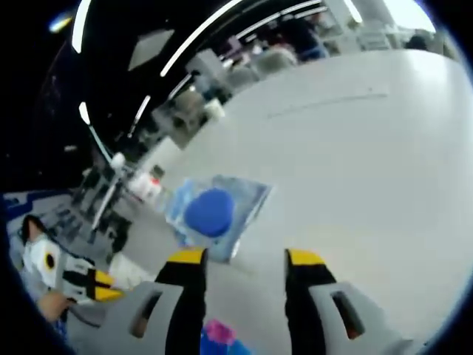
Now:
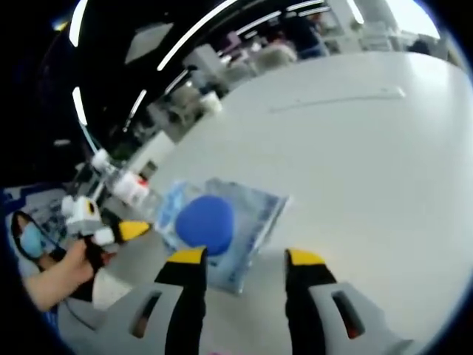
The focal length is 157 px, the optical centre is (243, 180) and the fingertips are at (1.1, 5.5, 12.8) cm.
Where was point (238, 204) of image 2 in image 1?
[236, 194]
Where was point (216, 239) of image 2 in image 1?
[218, 224]
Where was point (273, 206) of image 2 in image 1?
[262, 192]
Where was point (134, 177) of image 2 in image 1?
[148, 176]
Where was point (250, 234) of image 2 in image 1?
[243, 215]
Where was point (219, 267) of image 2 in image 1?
[219, 245]
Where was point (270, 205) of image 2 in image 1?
[260, 192]
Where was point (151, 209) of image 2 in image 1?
[163, 204]
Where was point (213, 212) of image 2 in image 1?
[217, 202]
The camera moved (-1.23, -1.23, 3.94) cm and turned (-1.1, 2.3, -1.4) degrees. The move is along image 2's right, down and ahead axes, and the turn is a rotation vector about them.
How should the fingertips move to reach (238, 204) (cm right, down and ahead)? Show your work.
Same point in image 1: (236, 194)
Lens distortion: small
With the camera's turn undone = (236, 194) rotated by (1.1, -2.3, 1.4) degrees = (229, 191)
Shift in y = 191 - 204 = -13 px
Pixels from centre = 191 - 180 = 11 px
Depth = (focal length × move down - pixels from centre × move ahead) / shift = (157 × (-1.23) - 11 × 3.94) / (-13) = (-193.11 - 43.34) / (-13) = -236.45 / (-13) = 18.2 cm
Right of the camera = (x - centre x) × depth / focal length = (238 - 243) × 18.2 / 157 = -0.6 cm
Down from the camera = (y - centre y) × depth / focal length = (204 - 180) × 18.2 / 157 = 2.8 cm
From the fingertips = (right, down, depth) - fingertips = (-0.6, 2.8, 18.2) - (1.1, 5.5, 12.8) = (-1.7, -2.7, 5.4) cm
Between the fingers? no
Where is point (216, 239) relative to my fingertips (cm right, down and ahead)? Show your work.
Same point in image 1: (218, 224)
Lens distortion: too large to triangulate
Depth ≈ 15.9 cm
Right of the camera ≈ -2.9 cm
Down from the camera ≈ 6.4 cm
From the fingertips = (right, down, depth) - fingertips = (-2.9, 6.4, 15.9) - (1.1, 5.5, 12.8) = (-4.0, 0.9, 3.1) cm
Between the fingers? no
